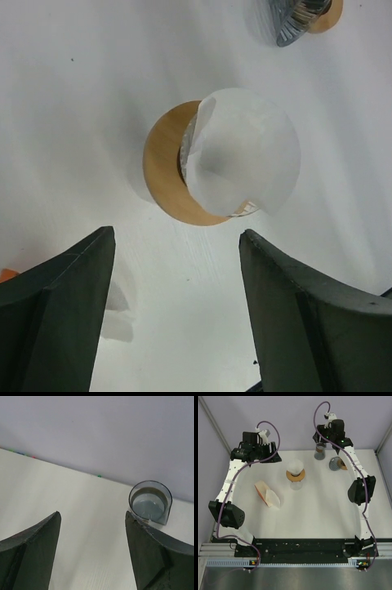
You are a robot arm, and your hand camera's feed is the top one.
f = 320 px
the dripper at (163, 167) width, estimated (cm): 9.1
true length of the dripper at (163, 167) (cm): 13.3
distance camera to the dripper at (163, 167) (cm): 29.2
